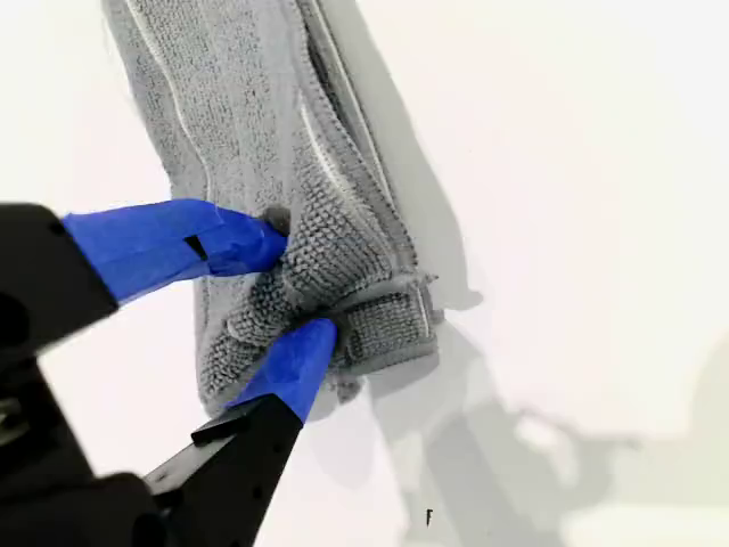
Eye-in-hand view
the spot at (710, 107) distance to camera: 4.4 inches.
the spot at (612, 441) camera range: 5.4 inches.
lens-to-spot at (417, 497) distance: 7.1 inches.
direct distance the spot at (409, 100)–the spot at (560, 279): 2.8 inches.
estimated depth of the spot at (409, 100): 6.4 inches.
the spot at (429, 470) camera range: 6.9 inches.
